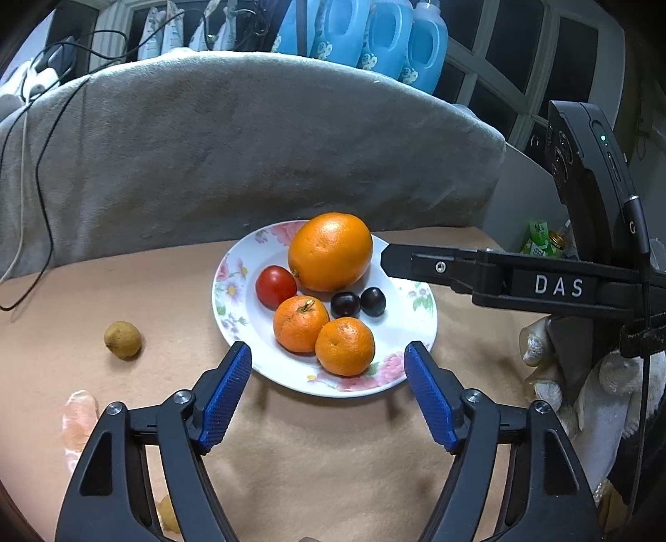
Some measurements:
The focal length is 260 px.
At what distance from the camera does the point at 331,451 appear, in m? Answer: 0.134m
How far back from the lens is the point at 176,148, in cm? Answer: 16.8cm
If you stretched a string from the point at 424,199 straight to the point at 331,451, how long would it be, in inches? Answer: 12.2in
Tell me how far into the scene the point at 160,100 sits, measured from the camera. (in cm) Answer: 13.2cm
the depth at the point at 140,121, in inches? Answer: 5.3in
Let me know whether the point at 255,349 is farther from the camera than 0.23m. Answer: nope
